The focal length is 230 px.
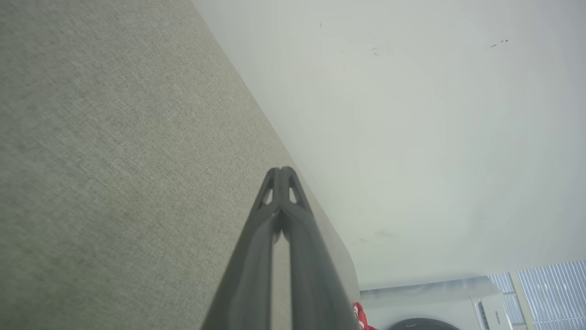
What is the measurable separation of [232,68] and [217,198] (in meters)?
0.250

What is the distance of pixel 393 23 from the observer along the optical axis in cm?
48.6

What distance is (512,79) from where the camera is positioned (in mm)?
533

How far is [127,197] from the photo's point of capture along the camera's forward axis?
153mm

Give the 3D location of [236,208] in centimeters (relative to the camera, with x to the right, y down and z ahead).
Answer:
(-6.1, 5.7, 25.2)

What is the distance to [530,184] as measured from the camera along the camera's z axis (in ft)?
2.346

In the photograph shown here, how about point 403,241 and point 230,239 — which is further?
point 403,241

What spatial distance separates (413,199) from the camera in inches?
31.46

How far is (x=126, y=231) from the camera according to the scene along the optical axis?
146mm

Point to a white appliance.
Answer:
(425,306)

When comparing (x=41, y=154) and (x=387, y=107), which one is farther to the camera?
(x=387, y=107)

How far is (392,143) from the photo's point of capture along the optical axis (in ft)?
2.188

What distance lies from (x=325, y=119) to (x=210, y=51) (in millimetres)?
376

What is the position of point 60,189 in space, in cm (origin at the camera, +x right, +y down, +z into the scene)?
(-13.0, 1.8, 12.1)

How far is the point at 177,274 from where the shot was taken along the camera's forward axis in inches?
6.69

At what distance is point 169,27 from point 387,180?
715mm

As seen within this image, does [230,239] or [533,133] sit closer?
[230,239]

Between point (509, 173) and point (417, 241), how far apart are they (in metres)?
0.427
